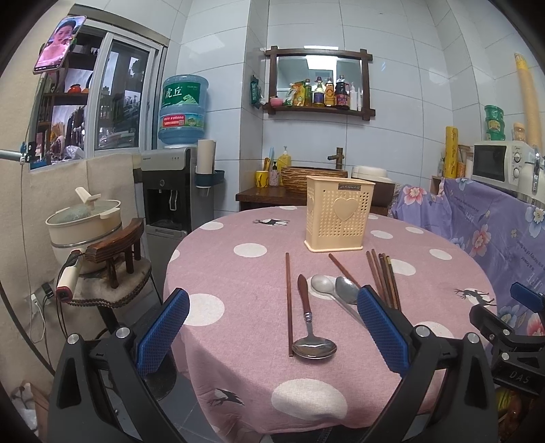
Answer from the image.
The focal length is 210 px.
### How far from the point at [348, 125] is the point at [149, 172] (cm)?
Approximately 126.4 centimetres.

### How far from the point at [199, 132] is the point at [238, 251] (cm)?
Approximately 83.7 centimetres.

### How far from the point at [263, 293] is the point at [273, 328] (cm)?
Approximately 7.2 centimetres.

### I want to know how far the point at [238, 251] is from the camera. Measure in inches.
Approximately 16.8 inches.

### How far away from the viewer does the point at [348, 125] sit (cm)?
Approximately 123.2 centimetres.

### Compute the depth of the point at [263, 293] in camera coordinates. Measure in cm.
Approximately 29.7 centimetres.

